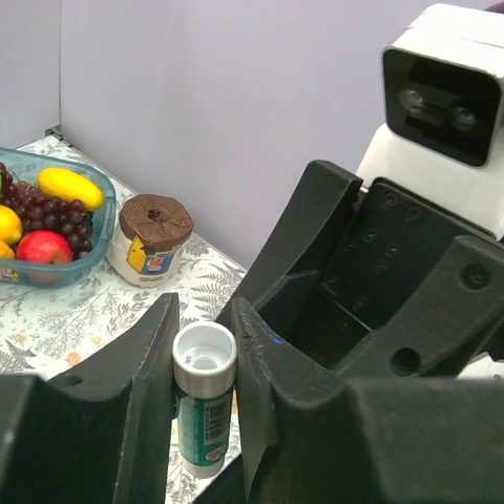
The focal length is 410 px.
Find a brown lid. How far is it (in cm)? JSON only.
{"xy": [158, 219], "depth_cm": 64.7}
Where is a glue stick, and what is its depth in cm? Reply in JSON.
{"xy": [204, 347], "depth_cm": 12.3}
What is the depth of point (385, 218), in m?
0.156
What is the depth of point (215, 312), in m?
0.705
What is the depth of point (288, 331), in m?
0.186
